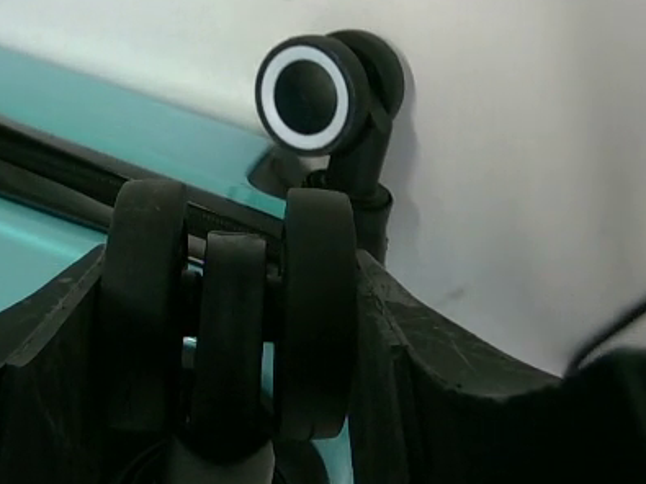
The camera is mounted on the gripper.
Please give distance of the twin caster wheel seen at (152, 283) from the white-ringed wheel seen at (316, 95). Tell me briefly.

Somewhere around 7.0 inches.

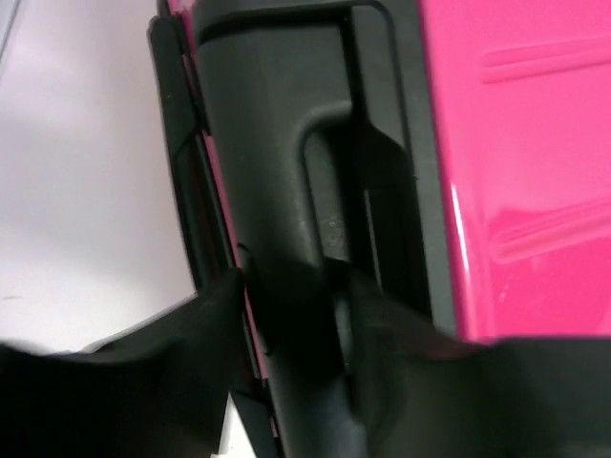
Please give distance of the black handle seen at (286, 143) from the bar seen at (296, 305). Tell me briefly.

Somewhere around 2.0 inches.

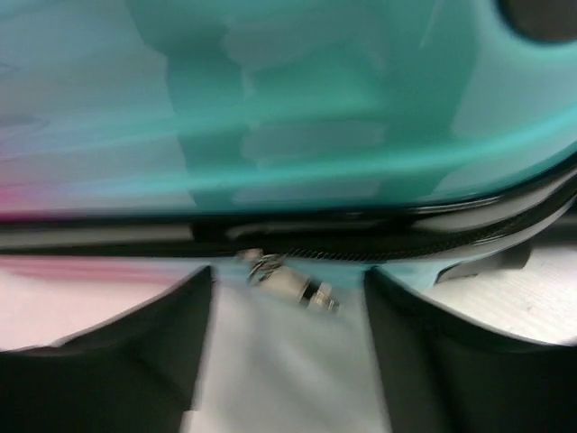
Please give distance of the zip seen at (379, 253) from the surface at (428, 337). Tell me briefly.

Somewhere around 1.3 inches.

